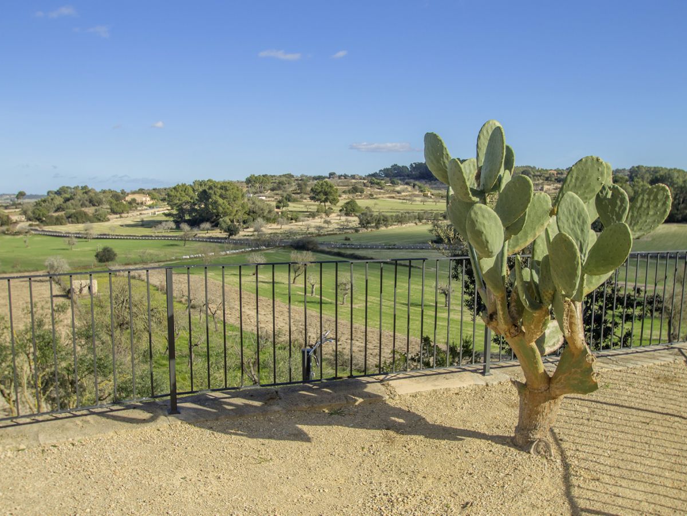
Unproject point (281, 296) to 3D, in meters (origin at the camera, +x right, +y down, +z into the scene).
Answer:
(-2.94, 1.82, 26.13)

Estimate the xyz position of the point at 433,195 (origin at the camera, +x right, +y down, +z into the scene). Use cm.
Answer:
(1223, -848, 7431)

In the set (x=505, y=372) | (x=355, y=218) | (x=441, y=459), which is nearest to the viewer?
(x=441, y=459)

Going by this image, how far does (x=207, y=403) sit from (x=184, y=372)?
40.3 feet

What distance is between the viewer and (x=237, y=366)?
15.3 meters

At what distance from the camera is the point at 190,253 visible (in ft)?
135

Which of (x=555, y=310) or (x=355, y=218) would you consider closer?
(x=555, y=310)

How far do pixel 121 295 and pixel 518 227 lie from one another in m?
16.1

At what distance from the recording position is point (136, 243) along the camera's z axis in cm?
4691

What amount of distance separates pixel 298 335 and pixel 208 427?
15.2 meters

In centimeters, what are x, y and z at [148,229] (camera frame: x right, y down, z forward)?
(-2118, -308, 5951)

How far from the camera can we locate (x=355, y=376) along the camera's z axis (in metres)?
4.76

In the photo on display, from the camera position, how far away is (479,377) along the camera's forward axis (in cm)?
480

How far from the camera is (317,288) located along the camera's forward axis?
30408 mm

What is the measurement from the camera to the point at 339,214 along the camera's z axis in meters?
67.1

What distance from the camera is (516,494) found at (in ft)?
9.87

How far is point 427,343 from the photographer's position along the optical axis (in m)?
10.2

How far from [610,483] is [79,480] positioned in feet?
10.0

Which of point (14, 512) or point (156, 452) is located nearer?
point (14, 512)

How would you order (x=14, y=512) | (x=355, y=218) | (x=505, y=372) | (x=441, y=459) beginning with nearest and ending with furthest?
(x=14, y=512), (x=441, y=459), (x=505, y=372), (x=355, y=218)

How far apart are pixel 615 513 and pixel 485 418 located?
4.17 feet

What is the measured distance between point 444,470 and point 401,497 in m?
0.40

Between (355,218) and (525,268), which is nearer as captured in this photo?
(525,268)
